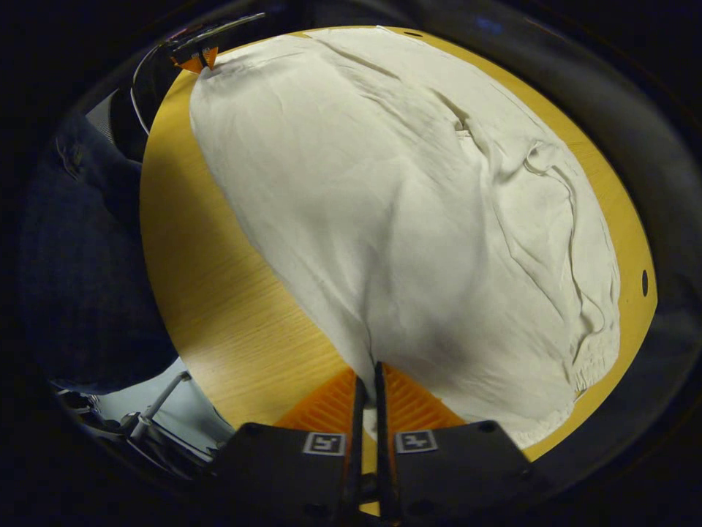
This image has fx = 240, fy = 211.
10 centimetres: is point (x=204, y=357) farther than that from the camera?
Yes
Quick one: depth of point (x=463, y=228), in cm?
16.5 centimetres
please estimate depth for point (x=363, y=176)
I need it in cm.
17.3 centimetres
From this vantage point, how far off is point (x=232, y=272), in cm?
16.9 centimetres
